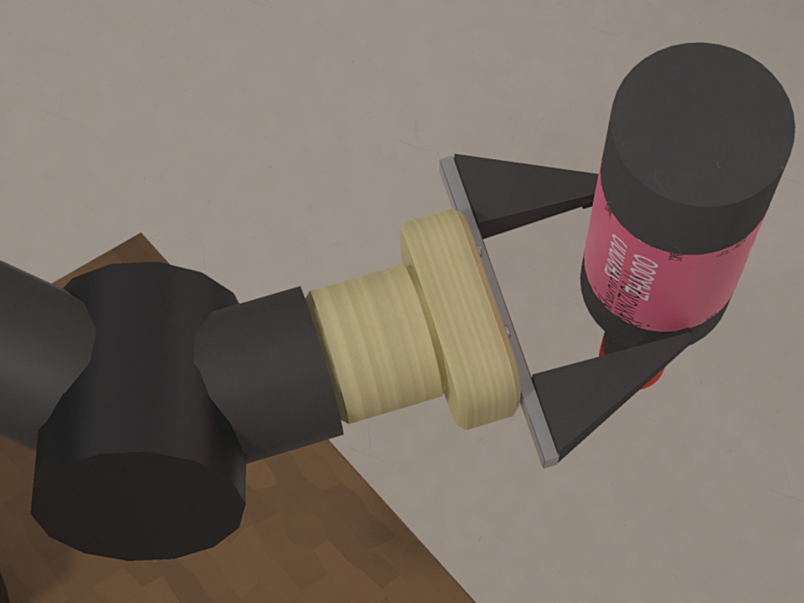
Straight-line distance, the spot at pixel (461, 487) to the bottle seen at (682, 191): 1.43 m.
In camera coordinates, the spot at pixel (799, 291) has a depth of 2.14 m.
The depth of the spot at pixel (605, 395) is 0.66 m.
Comparing how far the bottle seen at (682, 191) and the spot at pixel (639, 483) are from the camera, the farther is the spot at pixel (639, 483).
